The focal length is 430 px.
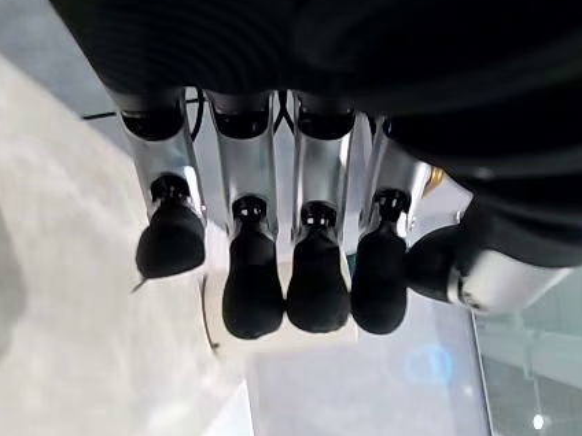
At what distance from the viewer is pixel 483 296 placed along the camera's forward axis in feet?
0.334

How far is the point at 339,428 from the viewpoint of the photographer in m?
0.590

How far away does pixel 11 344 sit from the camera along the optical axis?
14.9 centimetres

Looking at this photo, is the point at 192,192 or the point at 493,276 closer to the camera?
the point at 493,276

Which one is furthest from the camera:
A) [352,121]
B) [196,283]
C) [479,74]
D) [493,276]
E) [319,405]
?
[319,405]

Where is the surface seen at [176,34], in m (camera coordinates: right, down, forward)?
(-0.018, -0.028, 0.071)

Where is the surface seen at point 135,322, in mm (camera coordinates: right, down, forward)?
(-98, 67, 267)

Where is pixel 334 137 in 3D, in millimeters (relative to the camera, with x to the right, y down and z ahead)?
(12, -22, 122)

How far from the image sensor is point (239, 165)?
13.3cm

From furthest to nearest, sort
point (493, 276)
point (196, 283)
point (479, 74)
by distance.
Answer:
point (196, 283), point (493, 276), point (479, 74)

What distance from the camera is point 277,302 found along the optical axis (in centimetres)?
12.2

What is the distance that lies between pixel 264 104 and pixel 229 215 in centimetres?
4.2

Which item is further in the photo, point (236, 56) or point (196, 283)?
point (196, 283)

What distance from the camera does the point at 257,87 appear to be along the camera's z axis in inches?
3.23

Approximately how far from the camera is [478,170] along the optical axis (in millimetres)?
71

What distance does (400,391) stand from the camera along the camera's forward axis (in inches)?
23.72

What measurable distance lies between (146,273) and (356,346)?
21.10 inches

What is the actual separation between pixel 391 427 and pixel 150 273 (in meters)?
0.588

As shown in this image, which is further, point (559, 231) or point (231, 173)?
point (231, 173)

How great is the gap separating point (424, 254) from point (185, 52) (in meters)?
0.073

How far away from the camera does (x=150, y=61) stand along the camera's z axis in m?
0.079

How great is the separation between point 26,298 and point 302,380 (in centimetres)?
49.1
